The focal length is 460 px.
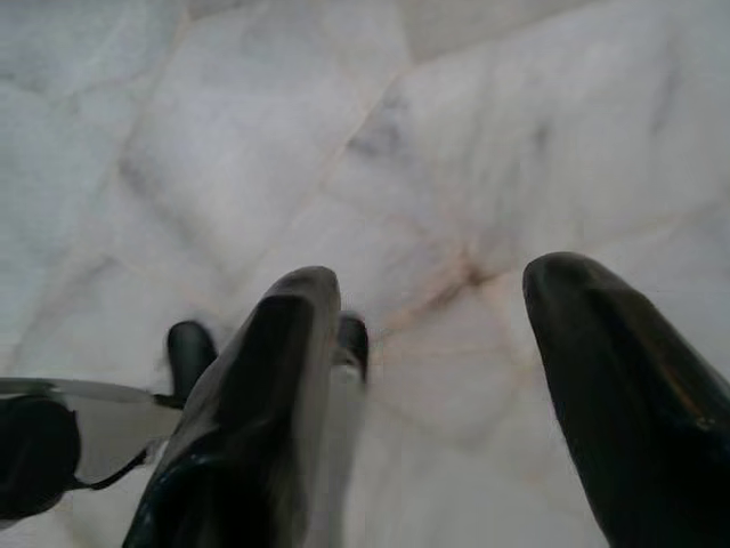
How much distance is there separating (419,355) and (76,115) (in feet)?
1.934

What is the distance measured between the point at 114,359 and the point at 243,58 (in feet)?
1.513

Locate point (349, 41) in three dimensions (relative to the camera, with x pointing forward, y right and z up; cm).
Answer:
(63.3, -1.9, 31.2)

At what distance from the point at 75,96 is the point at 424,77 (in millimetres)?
494

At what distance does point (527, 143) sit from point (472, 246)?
15.9 centimetres

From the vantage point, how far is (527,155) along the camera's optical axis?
0.623 meters

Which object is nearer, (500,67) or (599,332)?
(599,332)

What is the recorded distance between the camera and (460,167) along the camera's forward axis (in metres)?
0.626

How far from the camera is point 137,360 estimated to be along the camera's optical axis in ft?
2.132

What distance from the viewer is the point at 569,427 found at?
0.074 metres

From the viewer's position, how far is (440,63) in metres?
0.628

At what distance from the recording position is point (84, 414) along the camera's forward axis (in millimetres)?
357

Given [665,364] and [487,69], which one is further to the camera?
[487,69]

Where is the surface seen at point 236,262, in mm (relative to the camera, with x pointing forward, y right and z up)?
(644, -177, 8)

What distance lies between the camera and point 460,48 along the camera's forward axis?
0.627 meters

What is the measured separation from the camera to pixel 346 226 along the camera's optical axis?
0.632m

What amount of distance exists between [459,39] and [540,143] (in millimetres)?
181

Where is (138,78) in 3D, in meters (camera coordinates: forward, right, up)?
(0.647, -0.317, 0.267)

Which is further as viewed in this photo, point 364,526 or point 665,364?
point 364,526

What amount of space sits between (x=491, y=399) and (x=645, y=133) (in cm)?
41.8

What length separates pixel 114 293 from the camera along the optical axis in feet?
2.151
